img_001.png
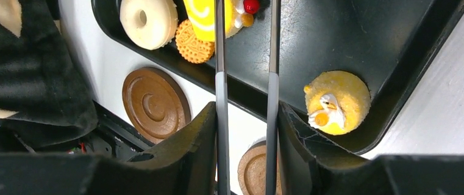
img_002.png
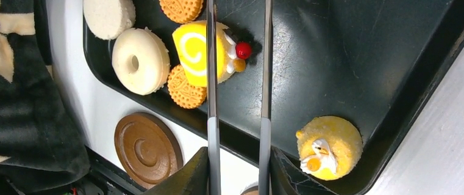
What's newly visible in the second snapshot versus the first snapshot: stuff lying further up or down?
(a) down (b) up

(b) up

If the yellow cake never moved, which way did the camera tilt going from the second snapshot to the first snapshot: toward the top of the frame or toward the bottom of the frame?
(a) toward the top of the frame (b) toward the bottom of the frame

(b) toward the bottom of the frame

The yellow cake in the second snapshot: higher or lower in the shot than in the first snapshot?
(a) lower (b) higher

(a) lower

